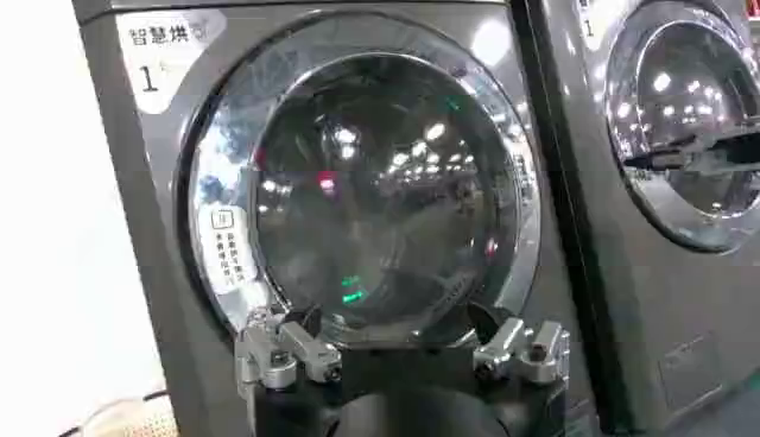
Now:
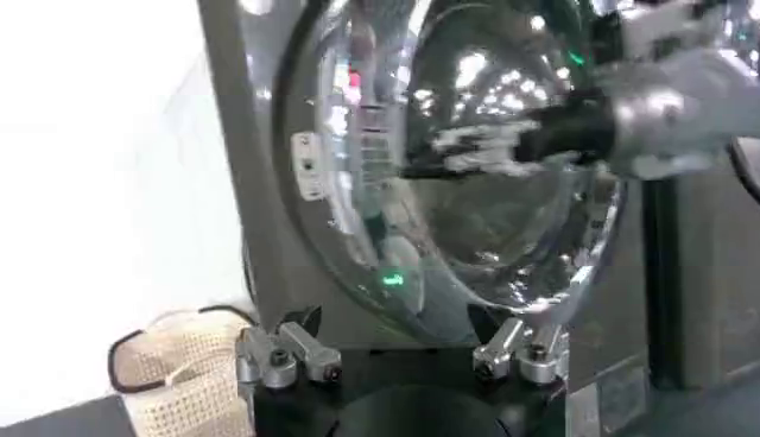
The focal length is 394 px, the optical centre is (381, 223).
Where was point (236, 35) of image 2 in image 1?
[138, 134]
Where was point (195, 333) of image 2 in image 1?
[141, 424]
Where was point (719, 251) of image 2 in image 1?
[642, 290]
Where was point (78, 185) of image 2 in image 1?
[12, 279]
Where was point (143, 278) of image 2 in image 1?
[82, 370]
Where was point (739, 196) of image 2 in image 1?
[652, 236]
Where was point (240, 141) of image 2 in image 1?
[144, 233]
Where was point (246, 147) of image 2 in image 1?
[150, 238]
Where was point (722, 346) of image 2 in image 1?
[664, 384]
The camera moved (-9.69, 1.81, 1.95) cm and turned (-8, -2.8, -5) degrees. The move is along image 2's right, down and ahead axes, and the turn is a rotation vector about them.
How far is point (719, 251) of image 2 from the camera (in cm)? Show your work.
Same point in image 1: (642, 290)
Lens distortion: small
Without the rotation = (642, 290) rotated by (8, 2.8, 5) degrees = (661, 259)
Parallax in x = 661 - 719 = -58 px
Pixels from centre = 661 - 381 = 280 px
Depth = (focal length * move right - pixels from centre * move ahead) / parallax = (394 * (-9.69) - 280 * 1.95) / (-58) = (-3817.86 - 546) / (-58) = -4363.86 / (-58) = 75.2 cm
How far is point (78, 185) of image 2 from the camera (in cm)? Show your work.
Same point in image 1: (12, 279)
Lens distortion: small
Without the rotation = (12, 279) rotated by (8, 2.8, 5) degrees = (47, 193)
Parallax in x = 47 - 78 = -31 px
Pixels from centre = 47 - 381 = -334 px
Depth = (focal length * move right - pixels from centre * move ahead) / parallax = (394 * (-9.69) - (-334) * 1.95) / (-31) = (-3817.86 - (-651.3)) / (-31) = -3166.56 / (-31) = 102.1 cm
